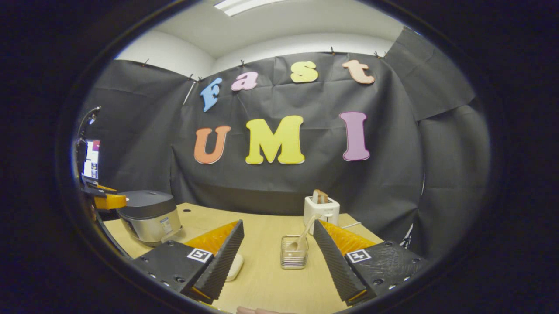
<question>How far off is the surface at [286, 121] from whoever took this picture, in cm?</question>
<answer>79.2 cm</answer>
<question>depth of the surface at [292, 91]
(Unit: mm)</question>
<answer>805 mm</answer>
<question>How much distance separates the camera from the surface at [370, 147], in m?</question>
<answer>0.652 m</answer>
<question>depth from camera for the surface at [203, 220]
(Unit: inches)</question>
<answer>25.6 in</answer>
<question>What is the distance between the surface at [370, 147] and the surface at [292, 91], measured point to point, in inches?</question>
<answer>24.2 in</answer>
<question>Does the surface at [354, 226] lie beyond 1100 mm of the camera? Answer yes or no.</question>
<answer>no</answer>
